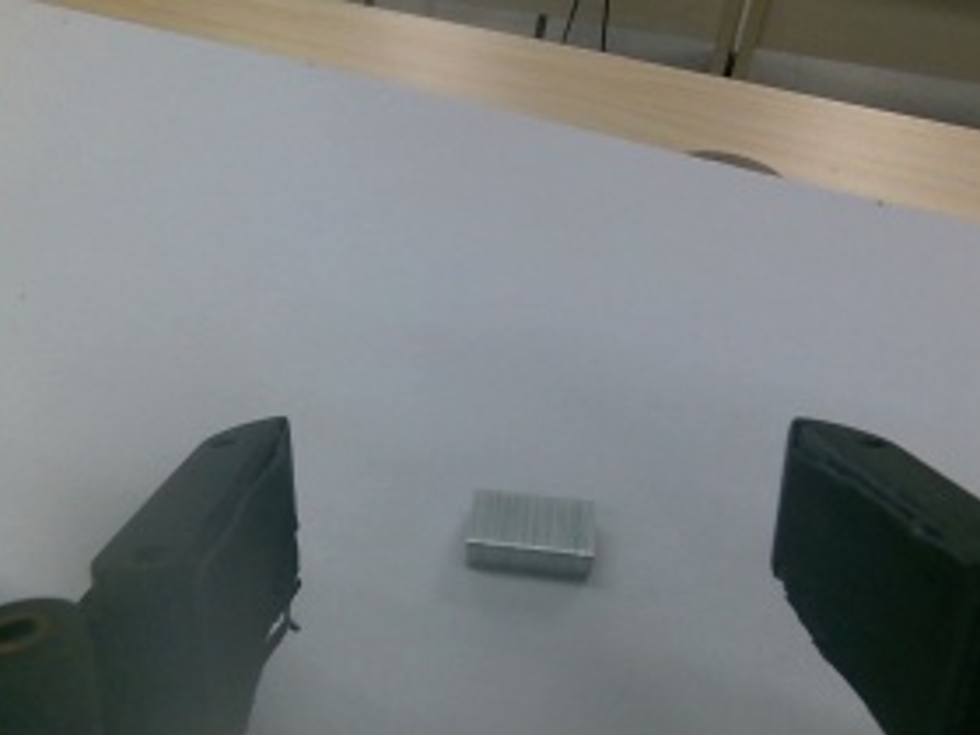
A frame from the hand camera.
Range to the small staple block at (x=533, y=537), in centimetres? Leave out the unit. 14
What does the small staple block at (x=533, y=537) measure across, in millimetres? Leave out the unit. 14
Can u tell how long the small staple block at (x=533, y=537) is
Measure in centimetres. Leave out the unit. 2
